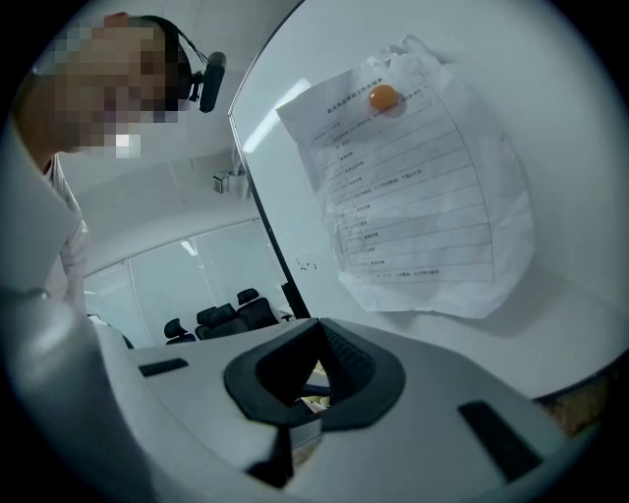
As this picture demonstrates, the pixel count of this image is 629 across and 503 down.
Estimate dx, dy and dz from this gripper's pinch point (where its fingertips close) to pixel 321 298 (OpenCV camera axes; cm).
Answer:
(1.5, 3.1, 13.9)

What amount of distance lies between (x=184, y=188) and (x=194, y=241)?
952 millimetres

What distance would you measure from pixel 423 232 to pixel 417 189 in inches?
1.61

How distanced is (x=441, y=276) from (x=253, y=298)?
231.8 cm

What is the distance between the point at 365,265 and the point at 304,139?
0.602 ft

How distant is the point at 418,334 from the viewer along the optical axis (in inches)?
5.72

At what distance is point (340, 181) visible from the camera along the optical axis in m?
0.168

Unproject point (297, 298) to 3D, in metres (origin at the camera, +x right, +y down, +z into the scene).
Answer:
(-0.041, 0.101, 0.294)

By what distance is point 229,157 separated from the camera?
2.231 metres

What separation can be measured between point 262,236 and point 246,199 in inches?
28.77

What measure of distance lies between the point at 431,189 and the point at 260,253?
2.466m

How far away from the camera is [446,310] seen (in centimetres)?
11.6

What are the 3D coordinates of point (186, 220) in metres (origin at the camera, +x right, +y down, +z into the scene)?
(-2.025, -0.438, 1.833)

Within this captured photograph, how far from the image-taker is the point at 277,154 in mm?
233

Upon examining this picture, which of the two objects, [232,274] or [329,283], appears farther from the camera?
[232,274]

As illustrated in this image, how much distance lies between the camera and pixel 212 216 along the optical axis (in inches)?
81.25

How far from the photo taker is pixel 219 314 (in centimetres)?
127.6

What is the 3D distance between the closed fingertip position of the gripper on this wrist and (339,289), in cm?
11.5

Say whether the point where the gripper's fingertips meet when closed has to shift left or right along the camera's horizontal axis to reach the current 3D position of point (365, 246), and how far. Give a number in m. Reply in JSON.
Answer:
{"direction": "right", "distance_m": 0.063}

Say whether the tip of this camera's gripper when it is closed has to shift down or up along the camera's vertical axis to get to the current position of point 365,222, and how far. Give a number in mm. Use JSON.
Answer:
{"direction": "up", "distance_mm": 83}

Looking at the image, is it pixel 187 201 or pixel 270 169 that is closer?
pixel 270 169

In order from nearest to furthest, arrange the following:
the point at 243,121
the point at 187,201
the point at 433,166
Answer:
1. the point at 433,166
2. the point at 243,121
3. the point at 187,201

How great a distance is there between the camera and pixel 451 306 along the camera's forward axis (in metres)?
0.111

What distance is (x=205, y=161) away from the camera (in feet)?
6.784

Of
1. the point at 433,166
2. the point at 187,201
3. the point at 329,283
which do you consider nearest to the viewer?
the point at 433,166

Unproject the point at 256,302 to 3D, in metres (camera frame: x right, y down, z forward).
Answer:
(-0.901, 0.782, 2.018)

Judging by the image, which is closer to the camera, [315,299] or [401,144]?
[401,144]
